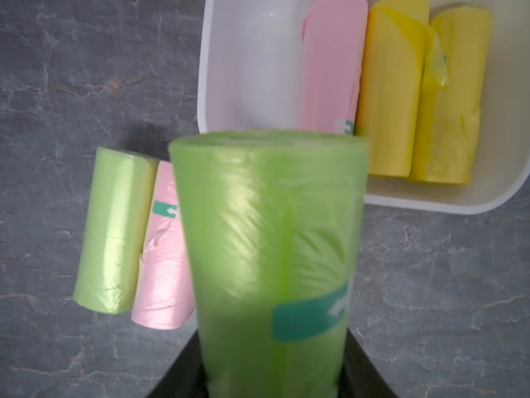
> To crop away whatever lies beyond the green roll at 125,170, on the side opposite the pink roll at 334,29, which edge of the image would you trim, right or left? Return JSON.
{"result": "left"}
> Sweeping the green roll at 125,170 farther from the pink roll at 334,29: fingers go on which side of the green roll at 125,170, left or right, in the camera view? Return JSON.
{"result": "right"}
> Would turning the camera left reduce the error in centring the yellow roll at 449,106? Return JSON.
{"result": "no"}
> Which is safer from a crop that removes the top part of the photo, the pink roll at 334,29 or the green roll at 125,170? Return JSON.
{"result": "the green roll"}
